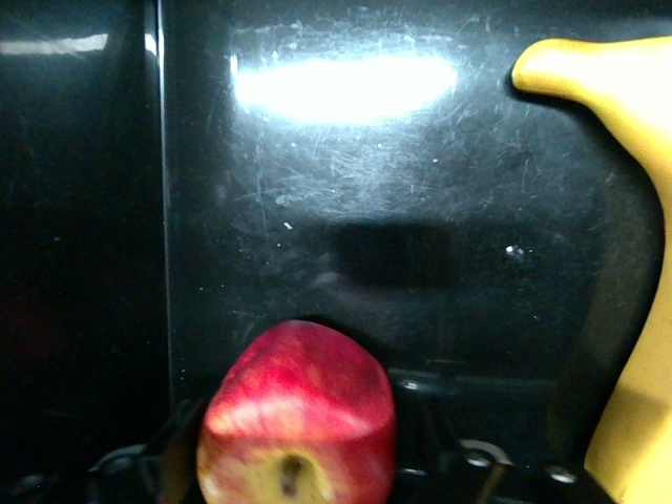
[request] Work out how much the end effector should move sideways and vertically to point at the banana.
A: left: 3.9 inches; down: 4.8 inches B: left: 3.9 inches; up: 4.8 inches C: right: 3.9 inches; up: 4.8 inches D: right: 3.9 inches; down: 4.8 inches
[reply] C
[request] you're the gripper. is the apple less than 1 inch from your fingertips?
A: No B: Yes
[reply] A
